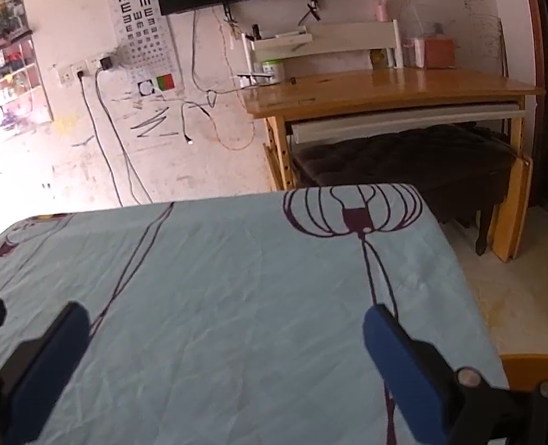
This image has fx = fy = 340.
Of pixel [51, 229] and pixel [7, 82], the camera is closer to pixel [51, 229].
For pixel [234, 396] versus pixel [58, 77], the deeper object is pixel [58, 77].
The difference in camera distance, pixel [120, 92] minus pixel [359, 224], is 1080 mm.
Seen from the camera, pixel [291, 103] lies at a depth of 901 mm.
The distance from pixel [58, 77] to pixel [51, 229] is 1396 mm.
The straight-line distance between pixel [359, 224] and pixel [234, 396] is 189 mm.
